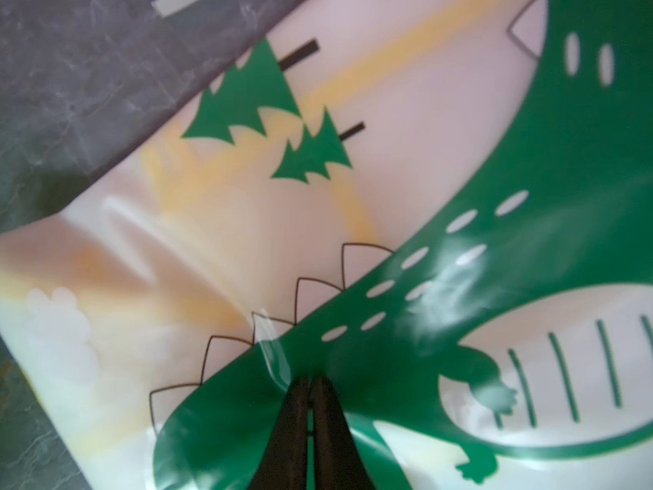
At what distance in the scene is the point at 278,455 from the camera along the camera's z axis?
0.063 m

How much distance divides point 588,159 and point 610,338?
0.182ft

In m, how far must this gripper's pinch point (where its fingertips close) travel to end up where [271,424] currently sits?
0.025

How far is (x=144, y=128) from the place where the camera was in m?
0.103

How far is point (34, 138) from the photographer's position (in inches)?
4.02

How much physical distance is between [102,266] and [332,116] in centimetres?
10.1

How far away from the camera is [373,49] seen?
0.281 ft

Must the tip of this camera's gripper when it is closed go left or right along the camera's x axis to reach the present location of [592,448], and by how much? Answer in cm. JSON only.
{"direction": "right", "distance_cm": 9.5}

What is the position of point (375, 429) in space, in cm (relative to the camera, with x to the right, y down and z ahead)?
(1.8, 6.7, 10.9)

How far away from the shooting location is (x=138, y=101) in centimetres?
10.2

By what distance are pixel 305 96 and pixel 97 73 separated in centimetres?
8.5

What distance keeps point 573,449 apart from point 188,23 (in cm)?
19.7

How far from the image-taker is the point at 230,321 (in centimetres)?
10.6

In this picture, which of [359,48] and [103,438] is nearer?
[359,48]

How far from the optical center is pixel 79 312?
10.1 cm

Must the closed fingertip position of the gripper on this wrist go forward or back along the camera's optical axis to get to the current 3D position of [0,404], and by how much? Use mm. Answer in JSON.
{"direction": "forward", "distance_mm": 20}

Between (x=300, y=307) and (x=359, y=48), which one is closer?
(x=359, y=48)

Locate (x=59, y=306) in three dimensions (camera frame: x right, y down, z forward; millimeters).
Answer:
(-105, 23, 101)

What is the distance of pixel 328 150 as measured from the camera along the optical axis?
0.302 ft

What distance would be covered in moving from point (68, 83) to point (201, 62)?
0.055 meters

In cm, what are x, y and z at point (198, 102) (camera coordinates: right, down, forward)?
(-4.8, -4.9, 9.8)

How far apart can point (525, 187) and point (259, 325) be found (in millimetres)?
98

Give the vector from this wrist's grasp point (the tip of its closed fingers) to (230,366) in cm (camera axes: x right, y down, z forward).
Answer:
(-3.2, -0.4, 1.2)

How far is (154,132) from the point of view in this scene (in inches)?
4.03
